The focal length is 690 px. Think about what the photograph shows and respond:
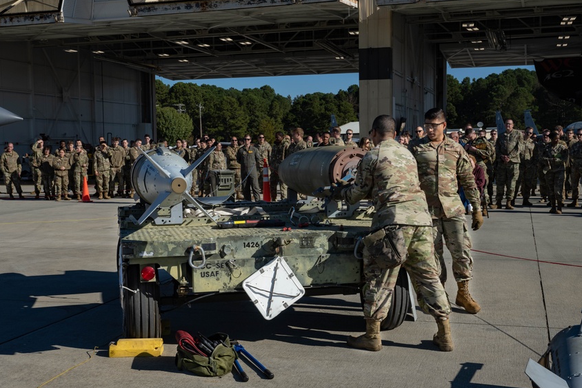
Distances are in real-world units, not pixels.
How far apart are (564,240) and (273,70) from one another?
29.3 m

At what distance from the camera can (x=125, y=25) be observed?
23.9 m

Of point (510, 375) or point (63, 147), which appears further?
point (63, 147)

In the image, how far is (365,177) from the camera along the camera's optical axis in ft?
17.8

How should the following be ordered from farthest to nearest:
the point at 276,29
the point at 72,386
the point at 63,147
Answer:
the point at 276,29 → the point at 63,147 → the point at 72,386

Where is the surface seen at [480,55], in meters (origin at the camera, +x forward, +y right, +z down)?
(34.45, 9.46, -6.90)

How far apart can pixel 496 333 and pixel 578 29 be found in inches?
1003

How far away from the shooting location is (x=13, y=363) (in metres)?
5.12

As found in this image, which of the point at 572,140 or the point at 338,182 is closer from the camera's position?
the point at 338,182

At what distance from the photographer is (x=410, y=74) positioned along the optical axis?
80.8 feet

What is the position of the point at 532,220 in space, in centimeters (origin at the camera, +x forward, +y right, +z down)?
(1379, 482, 52)

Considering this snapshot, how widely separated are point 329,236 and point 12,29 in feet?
72.2

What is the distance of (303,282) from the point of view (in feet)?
17.4

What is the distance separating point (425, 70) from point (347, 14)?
7.83 meters

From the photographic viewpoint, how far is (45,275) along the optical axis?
27.9ft

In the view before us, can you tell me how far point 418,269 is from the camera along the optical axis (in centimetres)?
533

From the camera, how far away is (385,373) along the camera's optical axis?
4.85 meters

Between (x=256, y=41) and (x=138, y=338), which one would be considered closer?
(x=138, y=338)

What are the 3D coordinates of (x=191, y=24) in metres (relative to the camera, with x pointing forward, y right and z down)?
(23.45, -3.38, -5.75)

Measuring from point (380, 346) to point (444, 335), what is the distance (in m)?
0.51

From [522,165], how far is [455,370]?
41.0ft

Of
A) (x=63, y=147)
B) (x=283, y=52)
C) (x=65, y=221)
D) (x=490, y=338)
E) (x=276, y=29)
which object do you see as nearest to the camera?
(x=490, y=338)

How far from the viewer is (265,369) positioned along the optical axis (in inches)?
189
